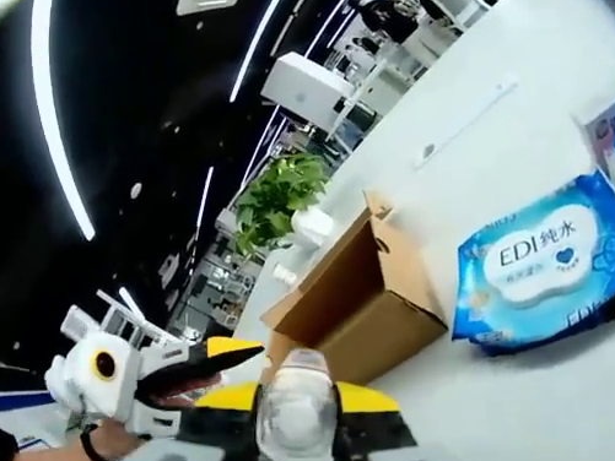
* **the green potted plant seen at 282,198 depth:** 0.75 m
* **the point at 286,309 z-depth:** 0.54 m
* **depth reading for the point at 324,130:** 5.49 m
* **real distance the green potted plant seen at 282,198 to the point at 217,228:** 5.15 m
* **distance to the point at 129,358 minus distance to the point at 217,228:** -5.36 m
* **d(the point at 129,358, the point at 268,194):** 0.62 m
